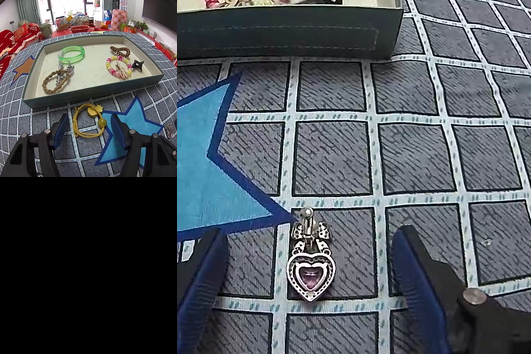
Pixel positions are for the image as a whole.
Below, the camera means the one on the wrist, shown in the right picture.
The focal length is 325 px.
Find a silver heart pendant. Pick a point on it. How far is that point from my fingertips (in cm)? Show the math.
Where the fingertips would meet: at (310, 241), depth ≈ 12.9 cm
Silver heart pendant: at (310, 267), depth ≈ 11.5 cm
Forward = object depth − fingertip depth = 11.5 − 12.9 = -1.4 cm
Right of the fingertips ≈ 0.0 cm
Down from the fingertips ≈ 0.6 cm
Total distance = √(forward² + right² + down²) = √((-1.4)² + 0.0² + 0.6²) = 1.5 cm
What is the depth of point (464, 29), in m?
0.19
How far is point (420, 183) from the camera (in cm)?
13.5
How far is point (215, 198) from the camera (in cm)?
13.4
